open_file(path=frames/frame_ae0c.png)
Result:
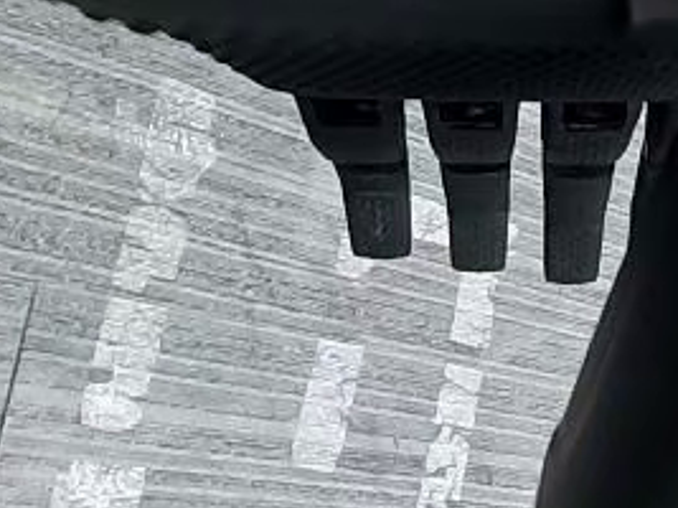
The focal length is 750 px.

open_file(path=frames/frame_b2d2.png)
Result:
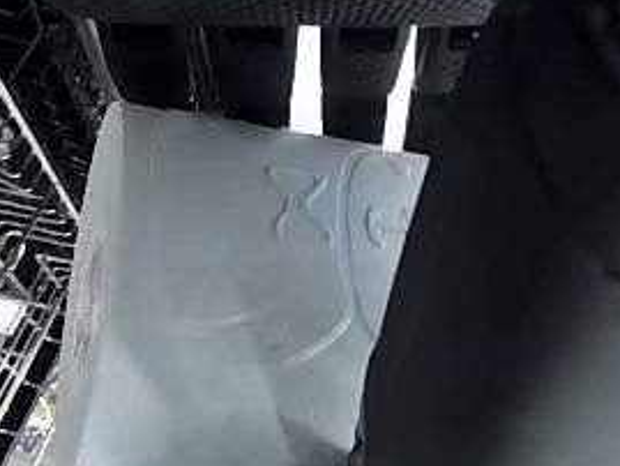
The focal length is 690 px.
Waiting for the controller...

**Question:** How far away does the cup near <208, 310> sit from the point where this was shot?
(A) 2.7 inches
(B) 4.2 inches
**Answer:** B

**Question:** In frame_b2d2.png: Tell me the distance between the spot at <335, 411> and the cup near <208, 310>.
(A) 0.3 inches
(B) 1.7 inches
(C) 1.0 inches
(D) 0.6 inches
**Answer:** C

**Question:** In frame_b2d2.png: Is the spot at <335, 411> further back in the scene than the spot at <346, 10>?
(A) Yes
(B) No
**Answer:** A

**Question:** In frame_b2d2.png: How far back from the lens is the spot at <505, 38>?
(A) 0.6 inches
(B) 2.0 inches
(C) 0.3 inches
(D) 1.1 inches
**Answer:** B

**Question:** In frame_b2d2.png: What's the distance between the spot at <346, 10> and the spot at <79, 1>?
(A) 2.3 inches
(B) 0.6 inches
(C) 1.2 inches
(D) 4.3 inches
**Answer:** C

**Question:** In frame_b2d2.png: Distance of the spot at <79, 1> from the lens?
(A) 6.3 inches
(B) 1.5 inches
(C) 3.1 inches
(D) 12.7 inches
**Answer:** C

